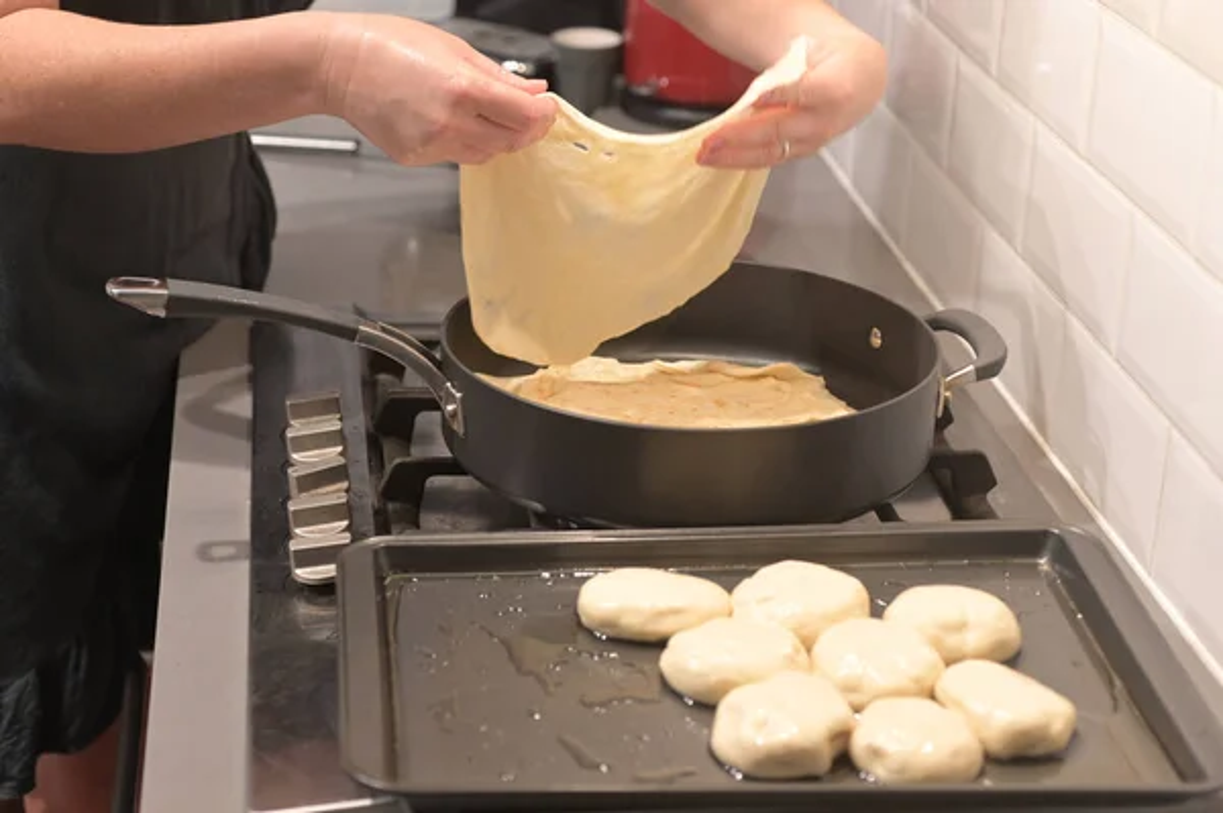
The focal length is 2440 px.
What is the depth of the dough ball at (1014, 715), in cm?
109.1
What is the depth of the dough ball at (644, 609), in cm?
116.6
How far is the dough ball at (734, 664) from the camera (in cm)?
112.6
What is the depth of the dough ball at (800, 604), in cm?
117.2
